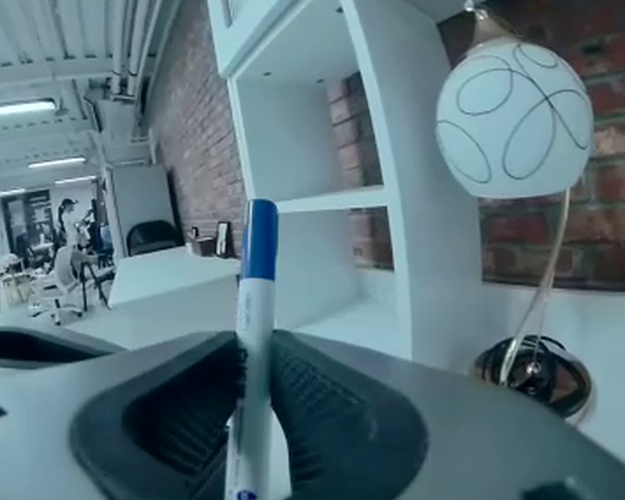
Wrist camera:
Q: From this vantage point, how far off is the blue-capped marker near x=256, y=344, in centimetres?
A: Looks like 11.1 cm.
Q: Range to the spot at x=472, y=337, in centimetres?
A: The camera is 39.8 cm from the spot at x=472, y=337.
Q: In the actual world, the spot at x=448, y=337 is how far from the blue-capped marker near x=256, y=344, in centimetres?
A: approx 29.9 cm
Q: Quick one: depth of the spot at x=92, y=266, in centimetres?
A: I'd estimate 274.7 cm.
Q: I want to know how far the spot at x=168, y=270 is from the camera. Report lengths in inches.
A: Maybe 48.3 in.
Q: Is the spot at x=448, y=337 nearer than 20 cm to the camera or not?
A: No.
